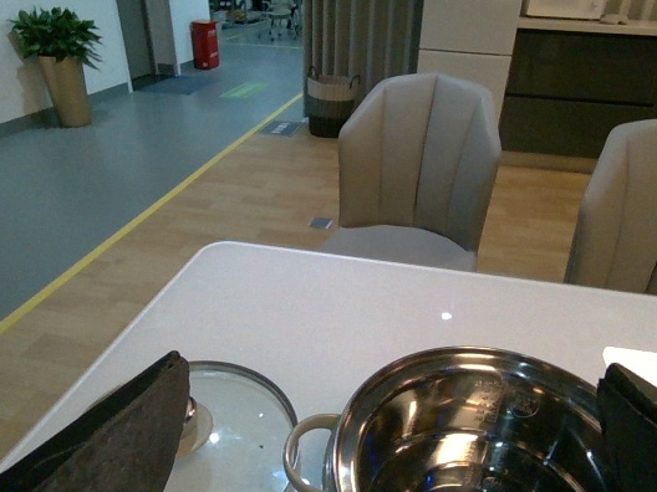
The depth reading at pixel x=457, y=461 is 16.3 in.
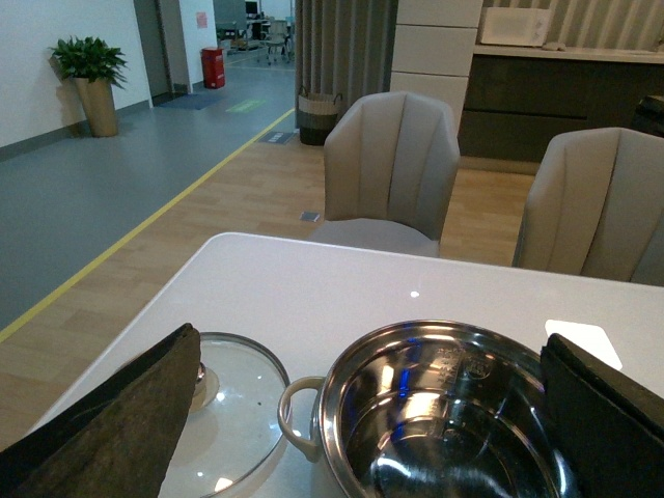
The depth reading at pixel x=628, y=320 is 26.9 in.
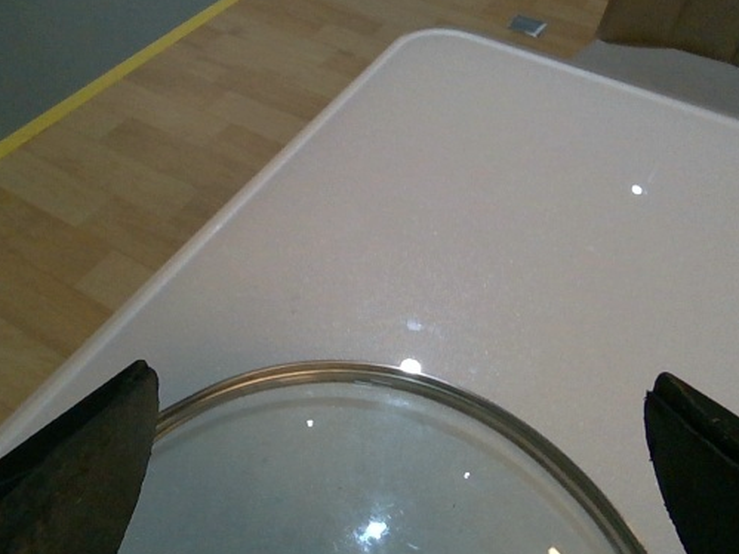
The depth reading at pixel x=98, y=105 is 63.3 in.
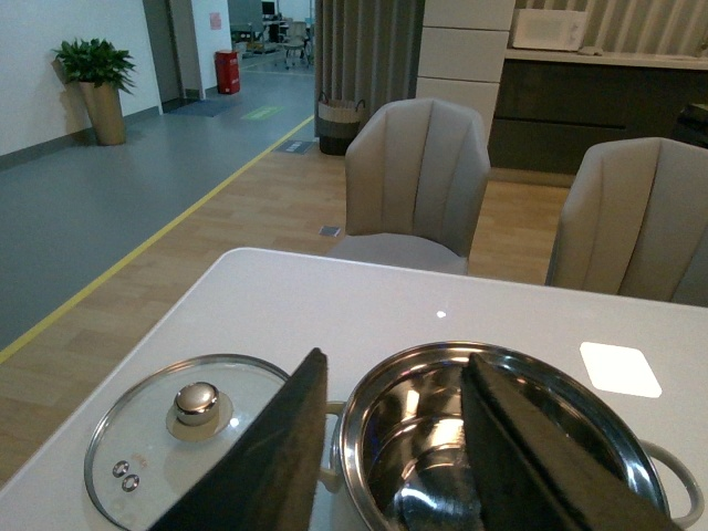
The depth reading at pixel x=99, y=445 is 18.6 in.
